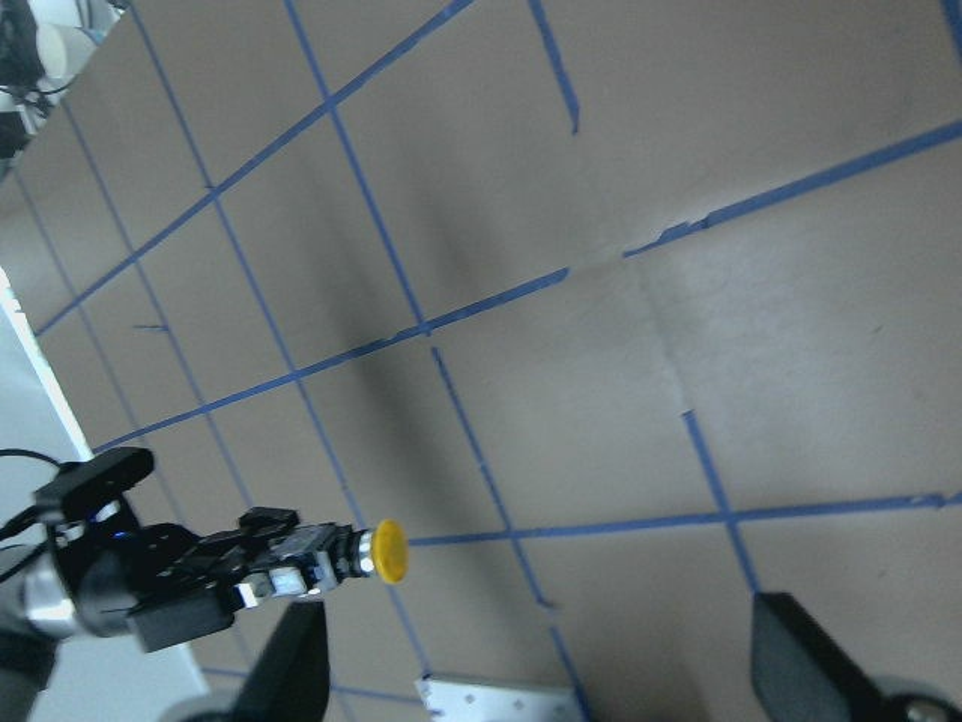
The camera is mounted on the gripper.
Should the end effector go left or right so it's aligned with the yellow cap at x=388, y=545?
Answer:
left
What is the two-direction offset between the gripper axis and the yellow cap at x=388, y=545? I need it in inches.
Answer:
3.1 left; 4.1 down
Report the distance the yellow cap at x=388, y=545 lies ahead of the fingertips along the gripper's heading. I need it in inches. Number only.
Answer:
12.2
